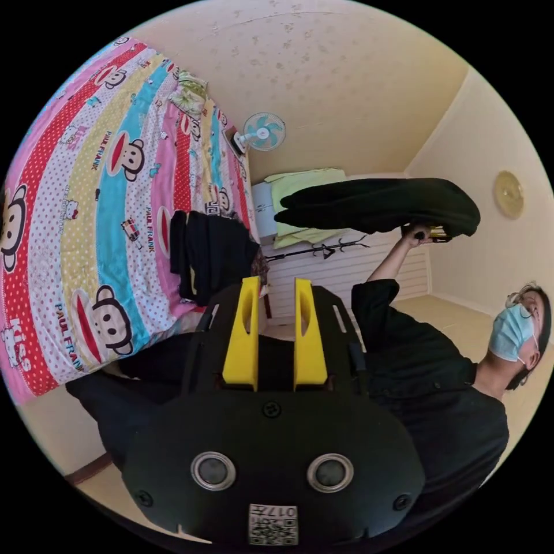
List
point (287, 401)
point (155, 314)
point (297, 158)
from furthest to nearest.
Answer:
point (297, 158)
point (155, 314)
point (287, 401)

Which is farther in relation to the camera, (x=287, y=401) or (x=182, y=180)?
(x=182, y=180)

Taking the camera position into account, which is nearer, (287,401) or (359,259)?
(287,401)

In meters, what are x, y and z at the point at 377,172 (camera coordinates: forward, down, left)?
(2.030, -1.829, -1.601)

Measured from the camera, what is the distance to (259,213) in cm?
217.8

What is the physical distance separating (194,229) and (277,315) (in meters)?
2.451

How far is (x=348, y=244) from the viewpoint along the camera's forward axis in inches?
86.71

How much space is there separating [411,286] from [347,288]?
3.706ft

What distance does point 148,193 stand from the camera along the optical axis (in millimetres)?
432

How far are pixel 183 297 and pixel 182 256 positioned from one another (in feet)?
0.488

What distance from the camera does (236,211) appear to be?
42.92 inches

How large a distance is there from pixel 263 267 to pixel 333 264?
143.2 cm

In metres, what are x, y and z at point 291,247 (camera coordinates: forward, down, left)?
(2.481, -0.551, -0.163)

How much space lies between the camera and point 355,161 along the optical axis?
1800 millimetres

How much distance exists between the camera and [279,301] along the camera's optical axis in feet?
9.060

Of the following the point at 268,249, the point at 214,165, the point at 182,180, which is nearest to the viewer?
the point at 182,180

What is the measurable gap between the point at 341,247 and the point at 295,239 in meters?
0.694

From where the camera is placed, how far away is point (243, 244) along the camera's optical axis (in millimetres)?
676

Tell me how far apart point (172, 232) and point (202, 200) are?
31.0cm

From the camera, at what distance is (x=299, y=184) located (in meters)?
2.044

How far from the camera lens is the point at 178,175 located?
1.836 feet

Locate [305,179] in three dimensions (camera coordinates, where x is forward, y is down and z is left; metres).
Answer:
(2.021, -1.483, -0.355)

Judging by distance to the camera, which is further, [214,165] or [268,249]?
[268,249]
